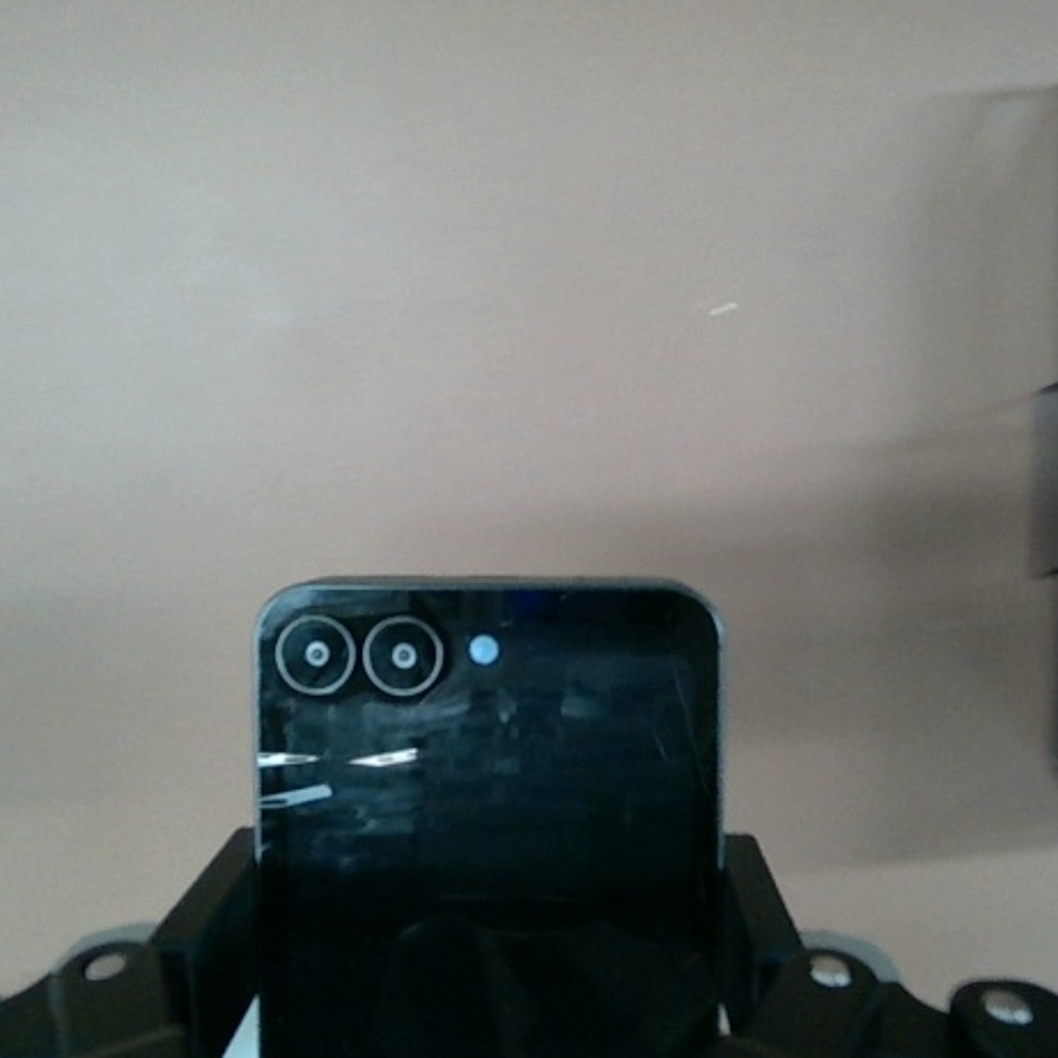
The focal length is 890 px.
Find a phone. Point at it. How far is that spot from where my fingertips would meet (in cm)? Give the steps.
Where the fingertips would meet: at (502, 868), depth ≈ 16.4 cm
Phone: at (492, 822), depth ≈ 13.5 cm
Ahead = object depth − fingertip depth = 13.5 − 16.4 = -2.9 cm
Right of the fingertips ≈ 0.0 cm
Down from the fingertips ≈ -1.8 cm
Distance = √(ahead² + right² + down²) = √((-2.9)² + 0.0² + (-1.8)²) = 3.4 cm
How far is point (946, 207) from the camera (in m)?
0.39
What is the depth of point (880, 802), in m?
0.44
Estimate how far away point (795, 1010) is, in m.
0.10
